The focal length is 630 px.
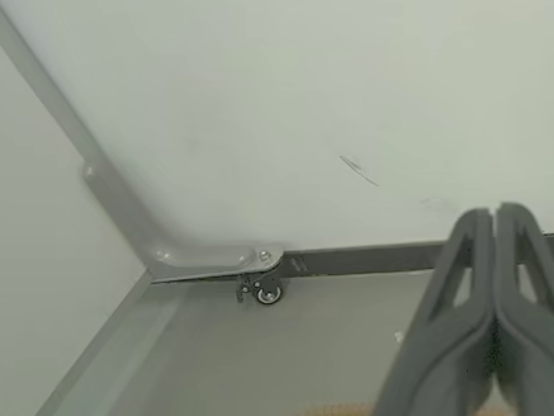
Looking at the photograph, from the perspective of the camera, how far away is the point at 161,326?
97.5cm

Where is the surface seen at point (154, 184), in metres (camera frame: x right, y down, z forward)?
(-0.158, -0.031, 0.929)

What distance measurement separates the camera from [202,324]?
0.95 m

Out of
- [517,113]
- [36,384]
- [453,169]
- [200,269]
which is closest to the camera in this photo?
[517,113]

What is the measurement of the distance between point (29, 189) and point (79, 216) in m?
0.07

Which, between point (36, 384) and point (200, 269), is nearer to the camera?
point (36, 384)

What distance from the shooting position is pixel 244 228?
3.014 feet

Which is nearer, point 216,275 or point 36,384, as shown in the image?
point 36,384

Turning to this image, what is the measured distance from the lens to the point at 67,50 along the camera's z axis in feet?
2.71

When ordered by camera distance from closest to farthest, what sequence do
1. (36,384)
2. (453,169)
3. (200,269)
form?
(453,169) < (36,384) < (200,269)

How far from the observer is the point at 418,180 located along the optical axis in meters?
0.73

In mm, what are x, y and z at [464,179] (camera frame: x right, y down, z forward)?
(209, -32, 697)

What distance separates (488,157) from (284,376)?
36.1cm

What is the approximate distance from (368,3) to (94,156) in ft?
1.49

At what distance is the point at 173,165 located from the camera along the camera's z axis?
88.9cm

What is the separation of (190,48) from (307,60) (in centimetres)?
13.7

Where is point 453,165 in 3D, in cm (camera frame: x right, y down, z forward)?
(19.4, -4.7, 69.2)

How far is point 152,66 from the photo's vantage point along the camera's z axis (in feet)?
2.58

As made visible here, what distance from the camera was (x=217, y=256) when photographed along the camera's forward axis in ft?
3.01

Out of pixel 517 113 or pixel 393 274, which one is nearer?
pixel 517 113

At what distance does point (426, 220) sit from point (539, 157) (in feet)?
0.58

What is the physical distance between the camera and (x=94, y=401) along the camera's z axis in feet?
2.86

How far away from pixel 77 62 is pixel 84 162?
134mm
